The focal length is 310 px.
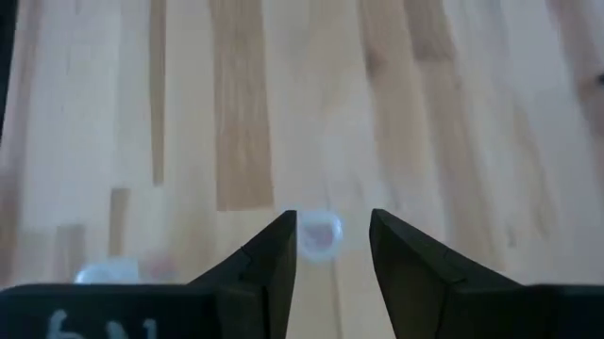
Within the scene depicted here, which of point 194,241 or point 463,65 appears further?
point 463,65

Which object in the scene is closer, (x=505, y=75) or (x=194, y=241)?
(x=194, y=241)

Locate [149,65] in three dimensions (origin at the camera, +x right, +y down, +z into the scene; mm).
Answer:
(-138, -95, 269)

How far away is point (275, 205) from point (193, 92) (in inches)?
4.78

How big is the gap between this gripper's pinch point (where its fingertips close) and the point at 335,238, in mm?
135

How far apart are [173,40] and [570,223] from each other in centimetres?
36.6

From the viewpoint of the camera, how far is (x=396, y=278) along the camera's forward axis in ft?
0.263

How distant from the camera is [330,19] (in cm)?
27.6

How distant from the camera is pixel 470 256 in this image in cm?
23.5

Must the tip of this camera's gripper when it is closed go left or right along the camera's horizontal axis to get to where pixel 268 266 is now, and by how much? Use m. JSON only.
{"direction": "left", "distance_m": 0.018}

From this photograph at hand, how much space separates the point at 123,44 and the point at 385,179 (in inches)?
10.25

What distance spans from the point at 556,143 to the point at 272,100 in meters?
0.240

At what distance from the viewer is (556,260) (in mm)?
234

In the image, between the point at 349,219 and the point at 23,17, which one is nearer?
the point at 349,219

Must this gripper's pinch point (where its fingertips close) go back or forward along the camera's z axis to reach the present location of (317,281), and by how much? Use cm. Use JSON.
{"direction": "forward", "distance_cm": 12.4}

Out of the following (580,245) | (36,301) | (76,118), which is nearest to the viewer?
(36,301)

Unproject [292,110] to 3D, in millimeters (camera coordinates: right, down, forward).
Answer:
(-11, -52, 260)

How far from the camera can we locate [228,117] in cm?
25.9

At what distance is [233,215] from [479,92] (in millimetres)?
232

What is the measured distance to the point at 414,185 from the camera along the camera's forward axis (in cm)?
24.7

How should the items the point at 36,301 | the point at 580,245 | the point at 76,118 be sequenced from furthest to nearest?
the point at 76,118 > the point at 580,245 > the point at 36,301

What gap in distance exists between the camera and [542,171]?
0.247 m

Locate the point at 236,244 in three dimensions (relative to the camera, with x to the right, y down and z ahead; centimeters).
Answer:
(-5.4, 5.6, 23.9)

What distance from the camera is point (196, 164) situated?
25.1cm

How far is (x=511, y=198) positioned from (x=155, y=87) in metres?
0.311

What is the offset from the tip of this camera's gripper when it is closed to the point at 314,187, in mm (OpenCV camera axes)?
(-3, -6, 138)

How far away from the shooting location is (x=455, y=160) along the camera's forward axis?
250 mm
